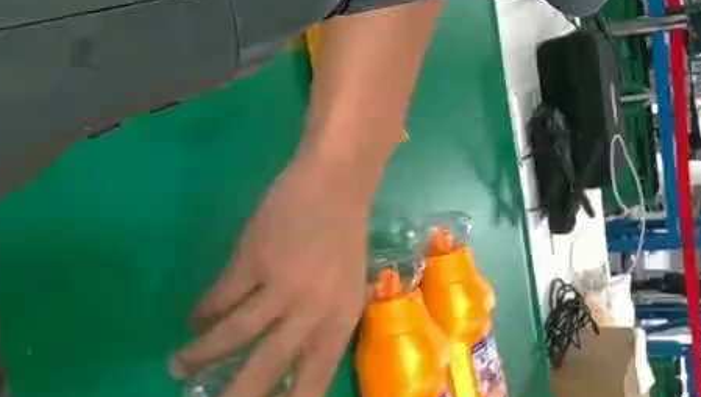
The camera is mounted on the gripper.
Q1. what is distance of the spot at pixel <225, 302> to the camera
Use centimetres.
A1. 36.8 cm, roughly.

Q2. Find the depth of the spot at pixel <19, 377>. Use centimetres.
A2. Depth: 30.9 cm.

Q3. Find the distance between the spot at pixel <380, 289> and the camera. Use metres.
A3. 0.522 m from the camera.

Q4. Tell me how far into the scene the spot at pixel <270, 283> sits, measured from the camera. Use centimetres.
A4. Somewhere near 36.1 cm.

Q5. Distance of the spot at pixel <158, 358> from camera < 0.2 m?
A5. no

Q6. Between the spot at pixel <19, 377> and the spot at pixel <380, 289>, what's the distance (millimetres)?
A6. About 269 mm.

